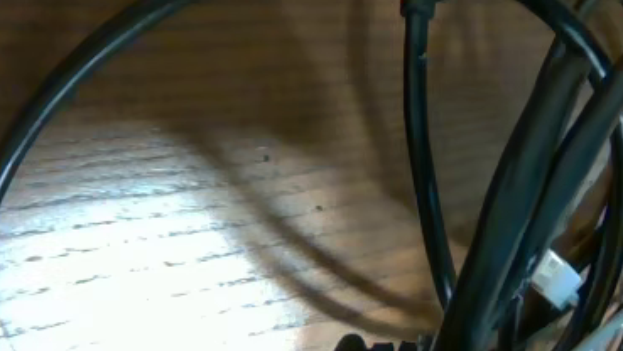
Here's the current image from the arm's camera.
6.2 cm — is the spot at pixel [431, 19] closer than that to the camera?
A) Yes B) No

B)

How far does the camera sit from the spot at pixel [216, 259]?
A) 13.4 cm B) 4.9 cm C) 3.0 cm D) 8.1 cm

A)

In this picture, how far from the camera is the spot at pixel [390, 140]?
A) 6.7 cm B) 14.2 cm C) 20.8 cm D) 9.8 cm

B)

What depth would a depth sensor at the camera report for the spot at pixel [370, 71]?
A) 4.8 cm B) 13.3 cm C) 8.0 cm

B)

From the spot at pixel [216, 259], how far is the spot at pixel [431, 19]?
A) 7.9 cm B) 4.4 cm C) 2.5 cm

A)

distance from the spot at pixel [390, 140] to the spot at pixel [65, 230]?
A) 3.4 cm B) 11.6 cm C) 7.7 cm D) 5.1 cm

C)

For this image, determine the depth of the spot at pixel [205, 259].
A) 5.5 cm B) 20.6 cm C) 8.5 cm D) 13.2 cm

D)

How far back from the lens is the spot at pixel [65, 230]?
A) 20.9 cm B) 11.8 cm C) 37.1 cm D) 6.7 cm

B)

